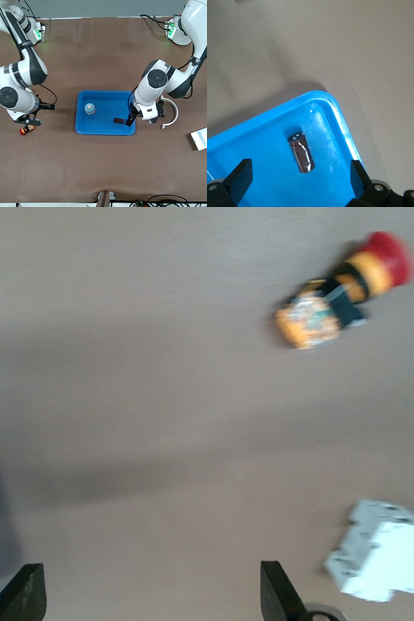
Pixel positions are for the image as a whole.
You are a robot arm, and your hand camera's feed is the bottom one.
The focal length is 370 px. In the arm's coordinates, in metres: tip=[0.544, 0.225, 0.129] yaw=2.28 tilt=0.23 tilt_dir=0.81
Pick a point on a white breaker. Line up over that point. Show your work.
White breaker: pixel (386, 550)
Going straight down, the gripper lands at: (156, 455)
Error right in the picture ≈ 0.182 m
Error up in the picture ≈ -0.075 m
Picture right, in the arm's axes = (cos(yaw), sin(yaw)) = (cos(2.28), sin(2.28)) = (-0.651, 0.759)
Picture up, in the arm's axes = (-sin(yaw), cos(yaw)) = (-0.759, -0.651)
Move = error right * picture right + error up * picture up = 0.182 * (-0.651, 0.759) + (-0.075) * (-0.759, -0.651) = (-0.062, 0.187) m
Goal = tip + move = (0.544, 0.225) + (-0.062, 0.187) = (0.482, 0.412) m
Distance to move = sqrt((-0.062)^2 + 0.187^2) = 0.197 m
Already lined up (within 0.02 m)? 0.197 >= 0.02, so no
